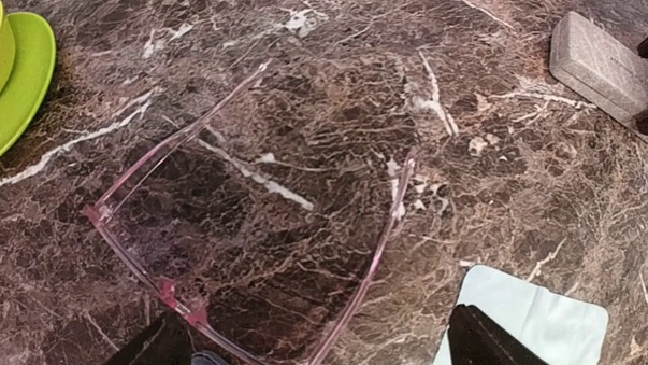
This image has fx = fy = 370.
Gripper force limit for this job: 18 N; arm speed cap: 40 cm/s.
(1) how far is the sunglasses at (394, 209) off the gripper centerline, left or right (cm)? Round it.
Solution: right 5
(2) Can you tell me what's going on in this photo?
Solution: A pair of see-through pinkish glasses lies on a dark brown marbled surface, with a pale cloth-like square, a grey block and something bright green around it.
(3) how far is the sunglasses at (394, 209) in front of gripper along the direction its pointing
Give it in cm. Round it.
Solution: 12
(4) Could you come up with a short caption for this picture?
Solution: Clear pink glasses on marble
(5) Is the plate at (26, 81) found on the right side of the jaws from the camera's view? Yes or no?
Solution: no
(6) how far to the cloth at (526, 322) from the fingertips
Give it in cm. Round it.
Solution: 18
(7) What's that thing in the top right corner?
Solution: It's a grey, block-shaped object with rounded edges.
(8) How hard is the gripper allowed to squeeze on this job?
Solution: The gripper force is limited to 18 N.
